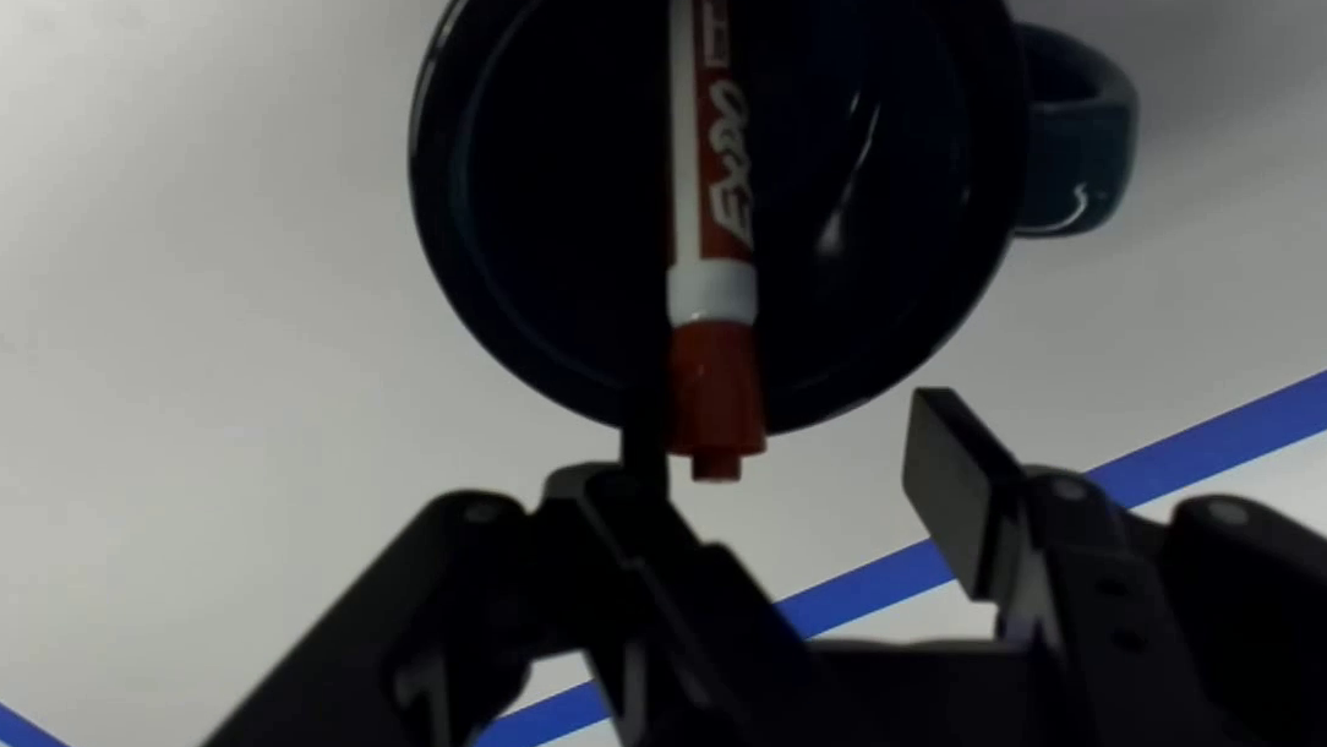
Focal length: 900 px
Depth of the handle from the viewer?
17.2 cm or so.
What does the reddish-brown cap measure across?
Around 1.6 cm, I'd say.
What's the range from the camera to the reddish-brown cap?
Roughly 16.2 cm.
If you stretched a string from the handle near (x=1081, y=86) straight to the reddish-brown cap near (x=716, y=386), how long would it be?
About 9.2 cm apart.
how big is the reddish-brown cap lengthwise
It's 2.9 cm long.
